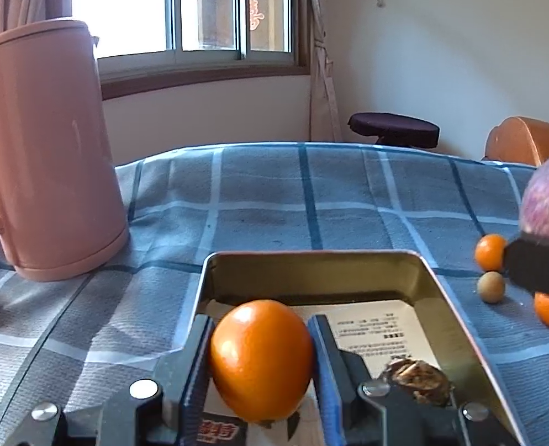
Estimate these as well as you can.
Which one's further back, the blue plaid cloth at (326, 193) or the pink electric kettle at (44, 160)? The blue plaid cloth.
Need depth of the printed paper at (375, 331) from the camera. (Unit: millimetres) 216 millimetres.
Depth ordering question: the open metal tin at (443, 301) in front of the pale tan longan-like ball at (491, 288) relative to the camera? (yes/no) Yes.
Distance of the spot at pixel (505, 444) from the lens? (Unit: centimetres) 4.9 centimetres.
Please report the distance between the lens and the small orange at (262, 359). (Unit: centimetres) 8.8 centimetres.
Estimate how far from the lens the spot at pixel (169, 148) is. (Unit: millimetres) 1313 millimetres.
